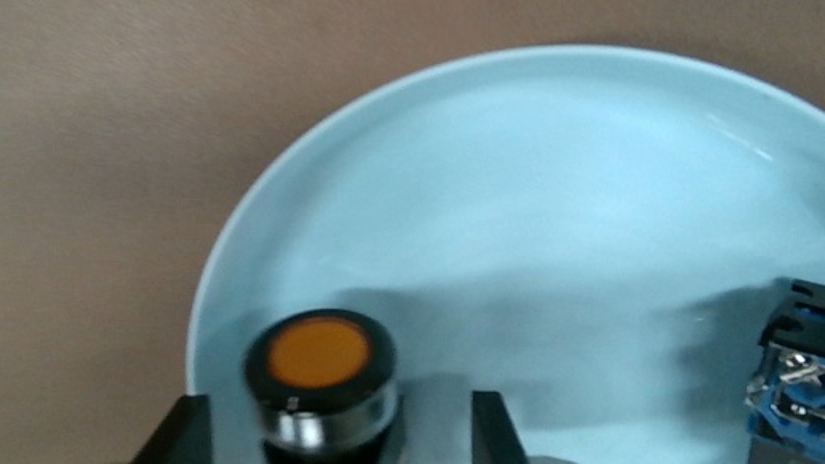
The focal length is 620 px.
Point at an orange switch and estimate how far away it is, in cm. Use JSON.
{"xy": [320, 412], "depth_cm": 13.2}
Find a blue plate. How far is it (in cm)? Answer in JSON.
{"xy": [587, 164], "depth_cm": 14.4}
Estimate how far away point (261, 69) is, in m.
0.157
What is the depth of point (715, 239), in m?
0.143
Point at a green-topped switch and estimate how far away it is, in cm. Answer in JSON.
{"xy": [824, 412], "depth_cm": 12.1}
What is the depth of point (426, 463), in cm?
17.8
